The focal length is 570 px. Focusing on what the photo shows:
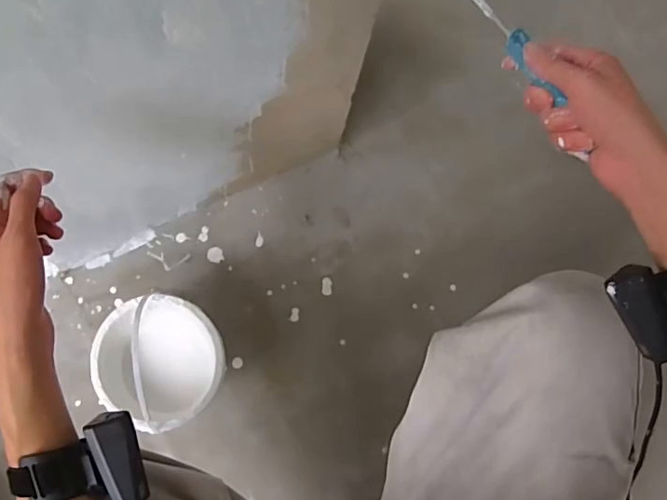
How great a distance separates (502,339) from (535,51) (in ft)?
0.750

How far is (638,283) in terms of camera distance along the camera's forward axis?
347 mm

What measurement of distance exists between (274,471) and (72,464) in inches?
20.34

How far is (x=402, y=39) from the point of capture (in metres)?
1.045

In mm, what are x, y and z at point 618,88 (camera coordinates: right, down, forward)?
(192, -113, 344)

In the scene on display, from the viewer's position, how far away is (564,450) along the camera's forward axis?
1.298 feet

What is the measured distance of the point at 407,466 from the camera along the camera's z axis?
0.495m

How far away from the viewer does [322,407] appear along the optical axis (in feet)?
2.816

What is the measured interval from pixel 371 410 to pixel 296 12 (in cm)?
59.1

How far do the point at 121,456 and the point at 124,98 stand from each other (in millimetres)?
373

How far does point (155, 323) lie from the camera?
2.447 feet

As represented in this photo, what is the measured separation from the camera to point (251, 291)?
89.7 cm

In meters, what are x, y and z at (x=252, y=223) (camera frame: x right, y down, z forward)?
(-0.133, -0.044, 0.935)

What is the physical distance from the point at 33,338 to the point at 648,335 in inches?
16.63

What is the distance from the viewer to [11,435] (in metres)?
0.325

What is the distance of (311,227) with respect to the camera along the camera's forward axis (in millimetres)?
949

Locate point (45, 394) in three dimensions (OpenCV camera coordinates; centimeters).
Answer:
(-19.9, 9.6, 34.9)
